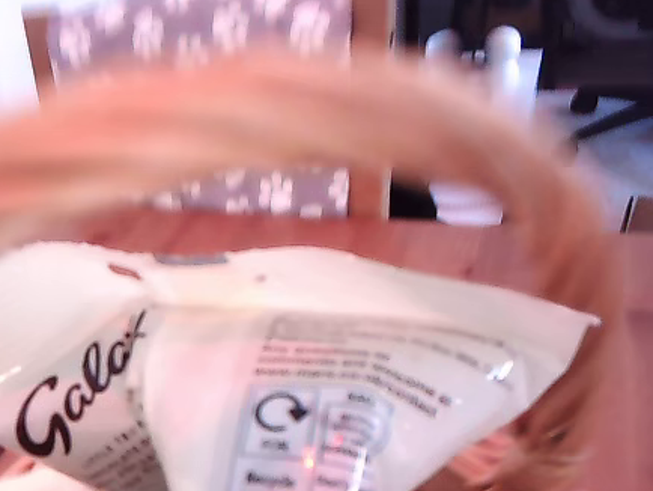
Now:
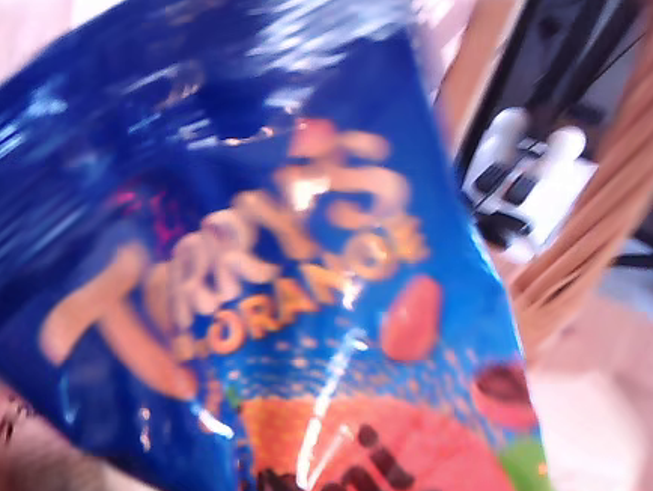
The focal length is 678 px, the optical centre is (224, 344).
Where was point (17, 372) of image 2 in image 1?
moved
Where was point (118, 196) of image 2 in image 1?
out of view
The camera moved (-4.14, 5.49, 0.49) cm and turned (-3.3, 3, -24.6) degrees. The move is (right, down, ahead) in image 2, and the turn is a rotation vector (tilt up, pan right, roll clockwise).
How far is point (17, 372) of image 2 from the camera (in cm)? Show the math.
In image 1: it moved, so can't triangulate
Estimated depth ≈ 10.7 cm
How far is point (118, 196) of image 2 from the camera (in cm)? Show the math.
In image 1: out of view, so can't triangulate
Estimated depth ≈ 11.7 cm
